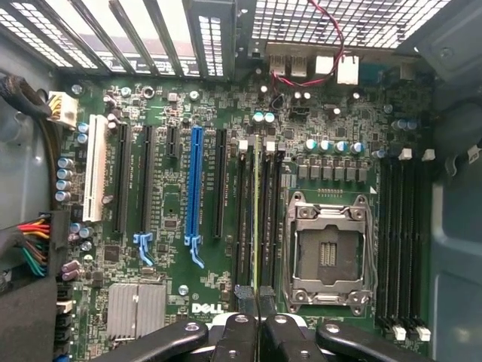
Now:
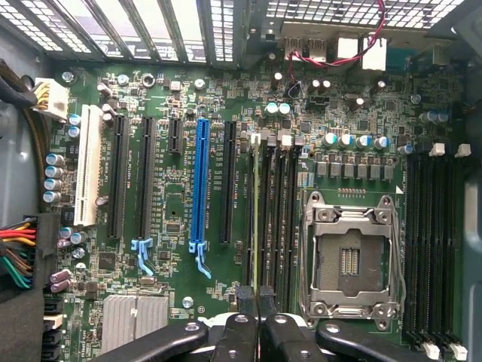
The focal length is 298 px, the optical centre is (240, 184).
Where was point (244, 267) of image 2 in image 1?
[233, 259]
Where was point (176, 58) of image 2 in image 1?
[173, 72]
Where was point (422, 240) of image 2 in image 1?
[393, 235]
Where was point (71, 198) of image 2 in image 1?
[79, 197]
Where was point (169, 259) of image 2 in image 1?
[167, 251]
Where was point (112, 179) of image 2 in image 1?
[116, 181]
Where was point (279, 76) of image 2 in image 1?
[265, 89]
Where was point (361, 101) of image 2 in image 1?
[338, 111]
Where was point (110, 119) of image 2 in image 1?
[114, 127]
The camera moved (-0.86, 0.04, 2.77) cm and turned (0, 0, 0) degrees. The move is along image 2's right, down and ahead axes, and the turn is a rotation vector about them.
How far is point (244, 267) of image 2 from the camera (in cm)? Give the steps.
Same point in image 1: (233, 259)
Lens distortion: small
Corrected for the turn = (233, 259) rotated by (0, 0, 0) degrees = (233, 259)
Shift in x = 233 - 244 = -11 px
Pixels from centre = 233 - 240 = -7 px
Depth = (focal length × move right - pixels from centre × move ahead) / shift = (298 × (-0.86) - (-7) × 2.77) / (-11) = (-256.28 - (-19.39)) / (-11) = -236.89 / (-11) = 21.5 cm
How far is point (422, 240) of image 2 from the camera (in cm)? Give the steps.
Same point in image 1: (393, 235)
Lens distortion: small
Corrected for the turn = (393, 235) rotated by (0, 0, 0) degrees = (393, 235)
Shift in x = 393 - 422 = -29 px
Pixels from centre = 393 - 240 = 153 px
Depth = (focal length × move right - pixels from centre × move ahead) / shift = (298 × (-0.86) - 153 × 2.77) / (-29) = (-256.28 - 423.81) / (-29) = -680.09 / (-29) = 23.5 cm
